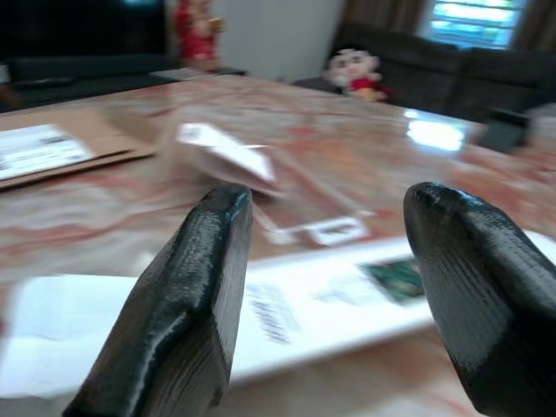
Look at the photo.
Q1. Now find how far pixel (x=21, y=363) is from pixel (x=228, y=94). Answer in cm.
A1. My estimate is 87.4 centimeters.

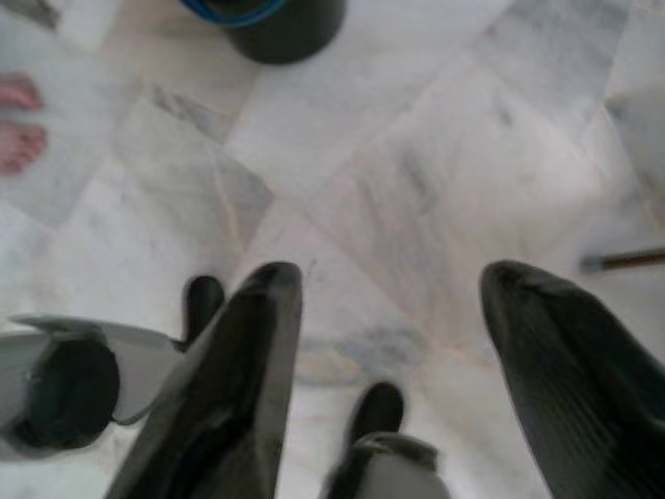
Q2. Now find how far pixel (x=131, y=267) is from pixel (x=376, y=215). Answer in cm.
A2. My estimate is 42.7 centimeters.

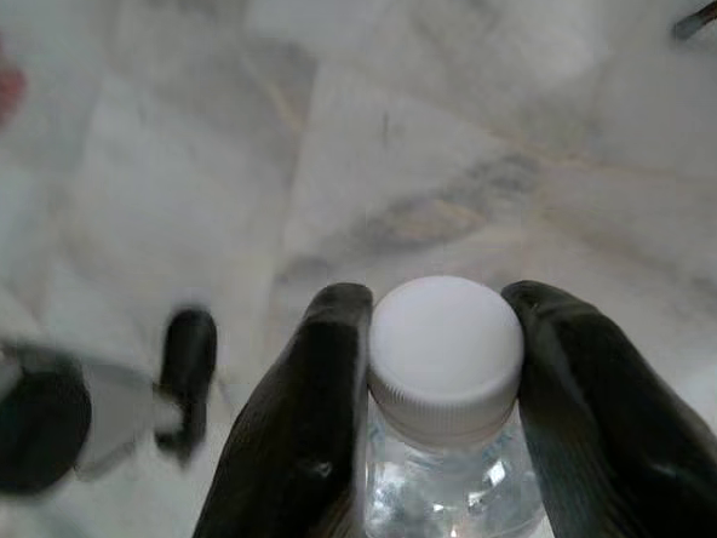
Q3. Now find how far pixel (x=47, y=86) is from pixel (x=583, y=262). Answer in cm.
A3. My estimate is 90.1 centimeters.

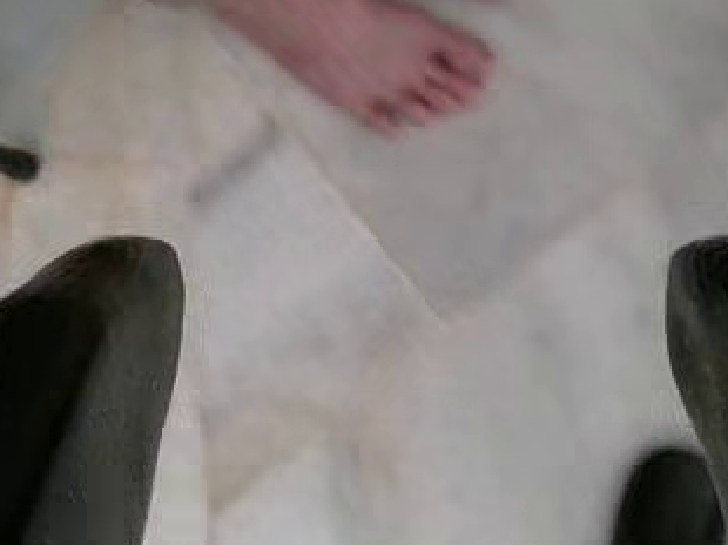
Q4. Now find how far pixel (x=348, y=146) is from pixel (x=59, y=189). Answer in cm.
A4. My estimate is 23.3 centimeters.

